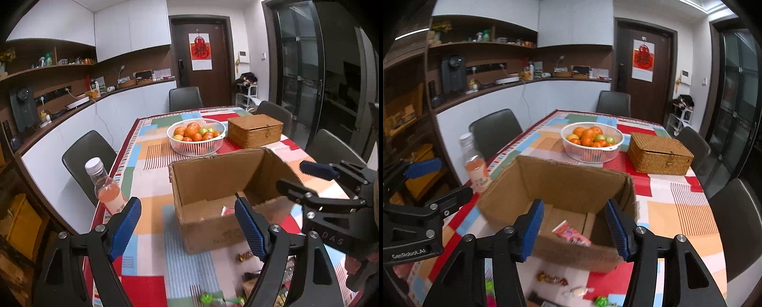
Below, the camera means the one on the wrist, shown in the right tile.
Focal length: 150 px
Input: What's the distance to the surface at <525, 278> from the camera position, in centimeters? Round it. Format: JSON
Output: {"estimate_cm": 21}
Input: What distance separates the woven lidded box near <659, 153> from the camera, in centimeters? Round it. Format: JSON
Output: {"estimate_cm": 44}
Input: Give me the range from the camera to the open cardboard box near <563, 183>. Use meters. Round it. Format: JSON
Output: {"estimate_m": 0.30}
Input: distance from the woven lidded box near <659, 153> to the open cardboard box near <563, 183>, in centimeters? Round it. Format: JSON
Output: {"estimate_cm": 35}
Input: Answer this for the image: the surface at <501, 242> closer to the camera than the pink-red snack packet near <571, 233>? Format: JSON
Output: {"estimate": true}
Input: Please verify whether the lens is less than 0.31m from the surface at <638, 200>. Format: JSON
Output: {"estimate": false}
